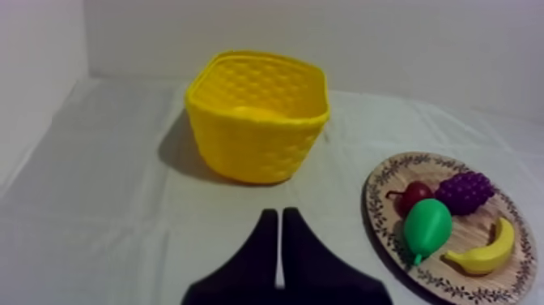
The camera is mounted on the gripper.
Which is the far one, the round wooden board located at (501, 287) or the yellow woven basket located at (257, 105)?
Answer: The yellow woven basket
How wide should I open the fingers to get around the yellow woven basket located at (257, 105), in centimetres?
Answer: About 17.3 cm
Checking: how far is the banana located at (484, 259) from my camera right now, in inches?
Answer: About 12.8 in
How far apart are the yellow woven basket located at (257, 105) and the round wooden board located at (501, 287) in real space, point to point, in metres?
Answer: About 0.522 m
